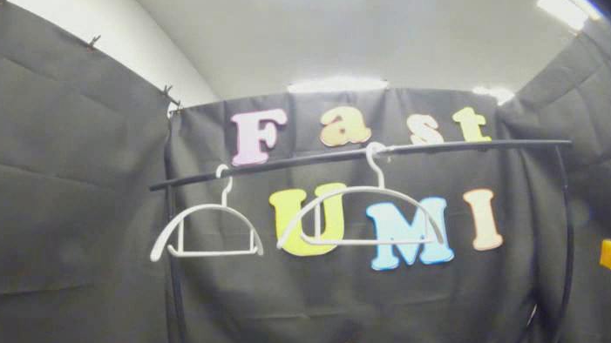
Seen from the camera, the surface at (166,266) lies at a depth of 1.06 m.
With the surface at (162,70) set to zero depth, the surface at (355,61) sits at 0.77 m.
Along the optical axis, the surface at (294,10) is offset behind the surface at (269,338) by 1.35 m.
